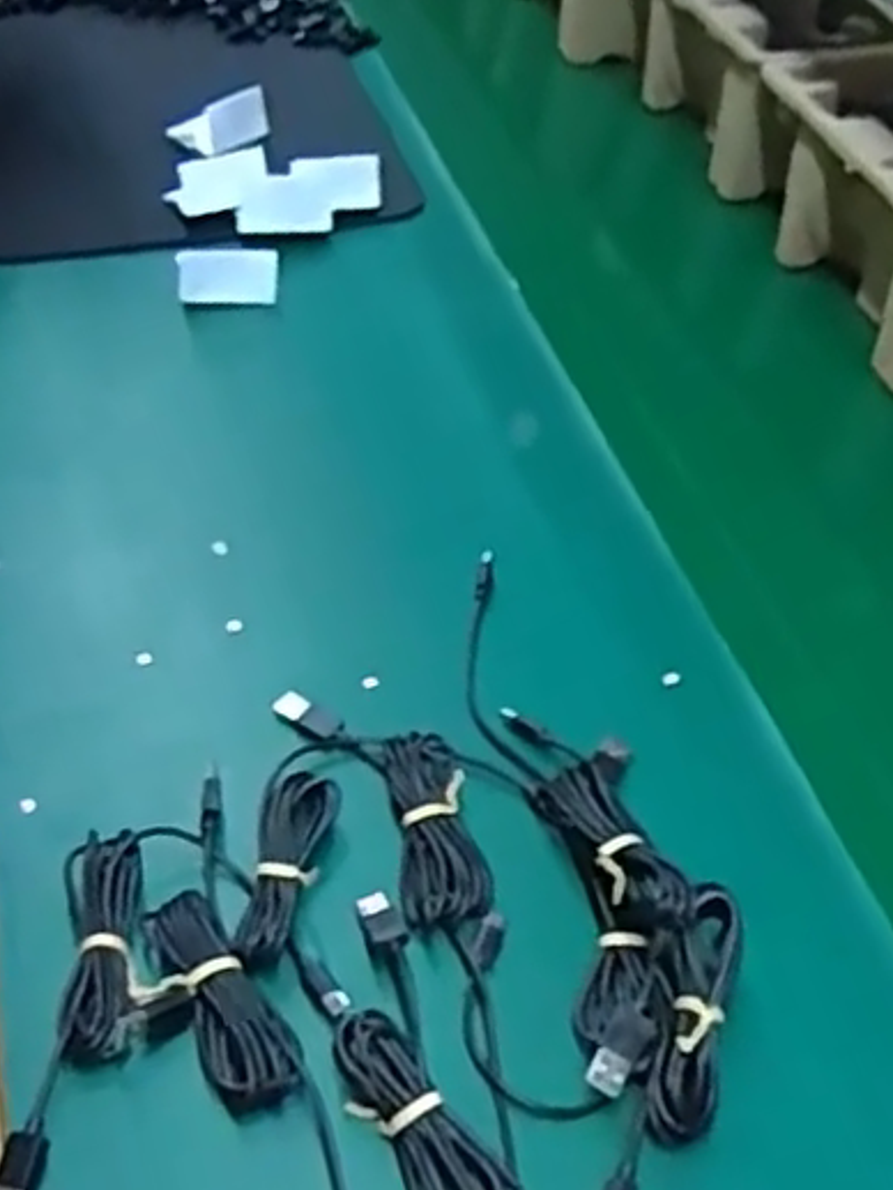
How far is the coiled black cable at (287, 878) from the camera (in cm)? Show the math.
Opposite edges: (308, 769), (258, 972)
Actual size: about 8.3 cm
Size in pixels = sqrt((308 - 258)^2 + (972 - 769)^2) = 209 px
Focal length: about 1340 px
Depth = focal length * actual size / size in pixels = 1340 * 8.3 / 209 = 53.2 cm
